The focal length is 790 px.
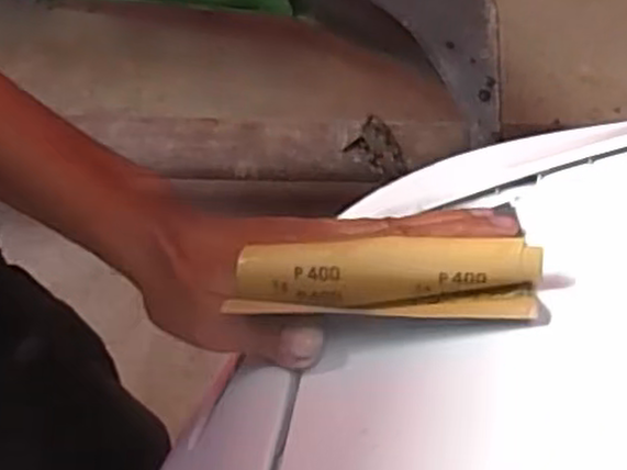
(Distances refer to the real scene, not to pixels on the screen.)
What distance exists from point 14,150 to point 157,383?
1.199 m

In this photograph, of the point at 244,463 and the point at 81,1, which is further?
the point at 81,1

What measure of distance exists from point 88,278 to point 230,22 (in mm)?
758

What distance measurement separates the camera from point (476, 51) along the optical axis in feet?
4.189

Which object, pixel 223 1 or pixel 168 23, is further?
pixel 168 23

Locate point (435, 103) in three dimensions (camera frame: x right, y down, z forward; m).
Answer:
(0.278, -0.297, 1.795)

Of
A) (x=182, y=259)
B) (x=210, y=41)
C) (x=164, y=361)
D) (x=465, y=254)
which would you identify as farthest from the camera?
(x=210, y=41)

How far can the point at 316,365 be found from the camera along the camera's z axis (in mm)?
367

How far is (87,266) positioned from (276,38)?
731 millimetres

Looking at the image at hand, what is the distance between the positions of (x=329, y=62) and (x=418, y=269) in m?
1.597

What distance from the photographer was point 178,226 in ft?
1.415

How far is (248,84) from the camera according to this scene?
1.935 m

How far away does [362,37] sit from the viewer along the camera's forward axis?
5.423ft

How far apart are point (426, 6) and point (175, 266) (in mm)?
1025

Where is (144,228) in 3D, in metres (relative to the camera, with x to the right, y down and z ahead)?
(-0.087, -0.003, 0.421)

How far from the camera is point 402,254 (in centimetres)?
36.9

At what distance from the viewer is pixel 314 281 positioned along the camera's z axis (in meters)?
0.381

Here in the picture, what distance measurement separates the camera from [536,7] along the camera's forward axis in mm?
1895

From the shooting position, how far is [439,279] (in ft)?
1.195

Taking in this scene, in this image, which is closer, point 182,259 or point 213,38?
point 182,259

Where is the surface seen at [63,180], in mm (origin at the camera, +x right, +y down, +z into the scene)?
(-130, -28, 429)

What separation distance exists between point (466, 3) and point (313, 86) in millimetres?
639

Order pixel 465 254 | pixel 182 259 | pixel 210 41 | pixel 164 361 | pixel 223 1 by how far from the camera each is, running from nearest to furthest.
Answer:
1. pixel 465 254
2. pixel 182 259
3. pixel 164 361
4. pixel 223 1
5. pixel 210 41
